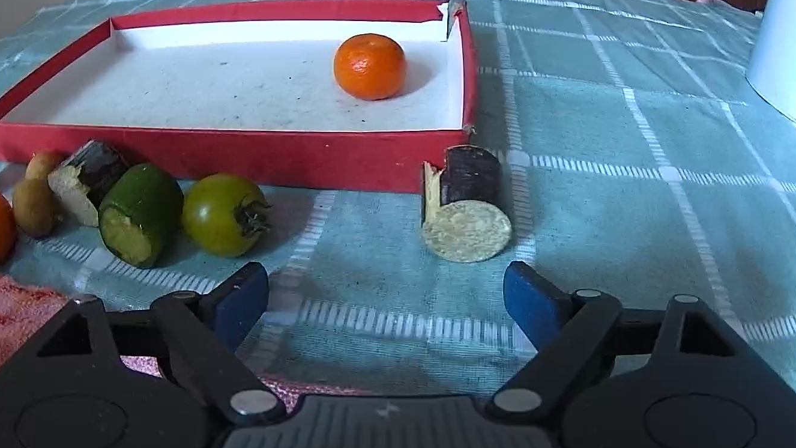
### Checking: how far is the orange near <368, 61> from my camera right now?
(A) 257mm
(B) 944mm
(C) 493mm
A

### Any idea how wide the orange near <368, 61> is?
(A) 193mm
(B) 45mm
(C) 93mm
B

### How far away does the green tomato near <226, 211> sit from the point where this was shot?
(A) 110mm
(B) 160mm
B

